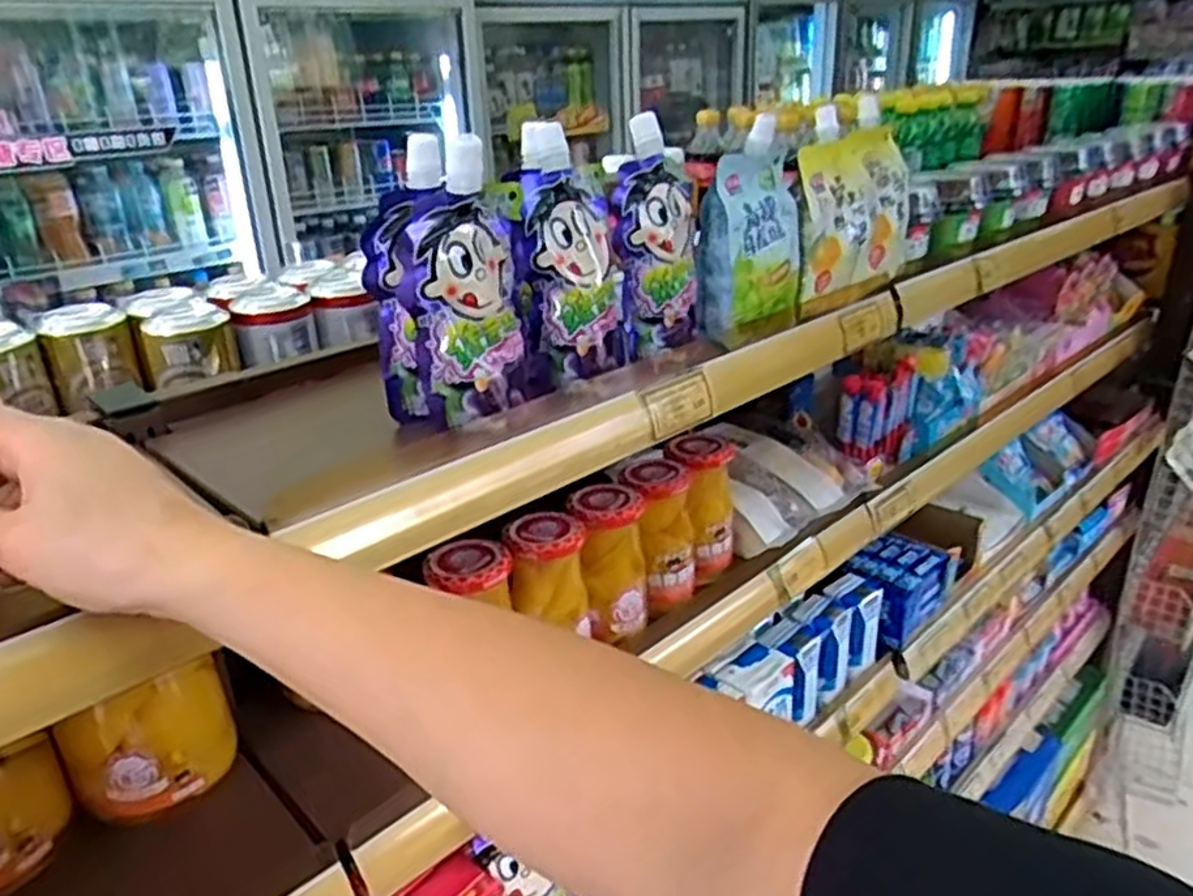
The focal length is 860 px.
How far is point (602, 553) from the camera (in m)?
0.635
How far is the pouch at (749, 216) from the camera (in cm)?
65.1
